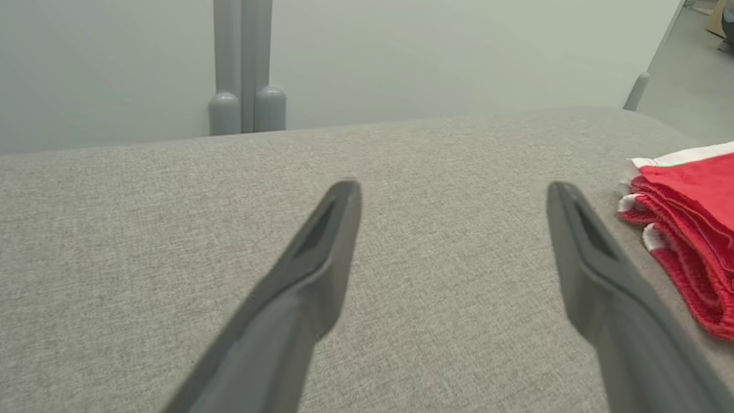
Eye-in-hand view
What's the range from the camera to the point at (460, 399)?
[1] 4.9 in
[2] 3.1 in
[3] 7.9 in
3
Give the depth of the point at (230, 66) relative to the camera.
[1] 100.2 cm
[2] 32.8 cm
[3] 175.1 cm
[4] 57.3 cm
4
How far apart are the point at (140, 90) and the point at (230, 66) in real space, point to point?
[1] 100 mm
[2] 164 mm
1
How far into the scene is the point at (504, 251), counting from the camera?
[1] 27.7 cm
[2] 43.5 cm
1
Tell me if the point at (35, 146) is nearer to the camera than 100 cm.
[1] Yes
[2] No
1
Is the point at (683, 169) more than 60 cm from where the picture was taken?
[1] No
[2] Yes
1
